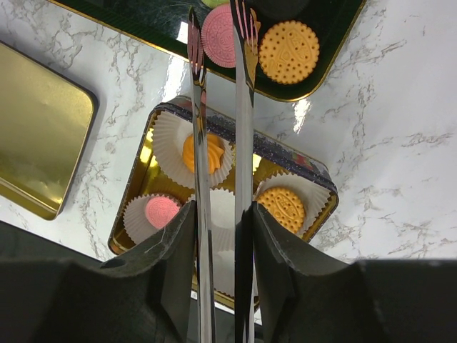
<question>fingers to the orange cookie at (289,46) how far
Use mm. Reply in plain English.</question>
<answer>It measures 148 millimetres.</answer>
<question>Question for the scene: gripper goes 200 millimetres ahead in its facing direction — is the pink cookie at (161,210) still beyond it?</question>
<answer>nope</answer>
<question>how far till the fingertips are even with the orange swirl at (216,151)
Use mm. Reply in plain English.</question>
<answer>Still 102 millimetres.</answer>
<question>How far is the pink cookie at (161,210) laterally from where the fingertips are, in mm? Reply in plain English.</question>
<answer>Roughly 70 millimetres left.</answer>
<question>How far does the orange swirl at (216,151) sit to either side of the jaws, in mm? Reply in plain English.</question>
<answer>About 7 millimetres left.</answer>
